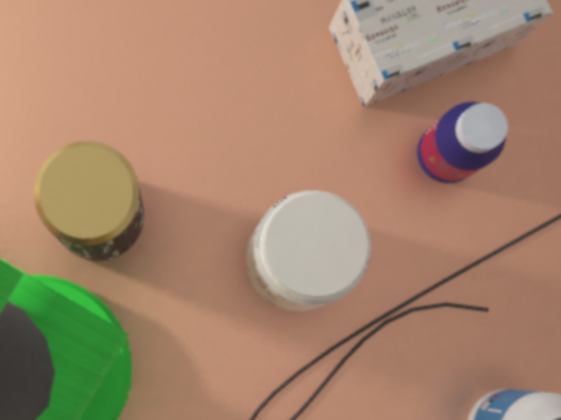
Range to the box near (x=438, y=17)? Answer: 77.5 cm
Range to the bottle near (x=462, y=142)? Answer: 75.5 cm
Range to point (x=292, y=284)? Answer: 70.6 cm
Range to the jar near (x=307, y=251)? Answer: 71.0 cm
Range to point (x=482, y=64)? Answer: 85.4 cm
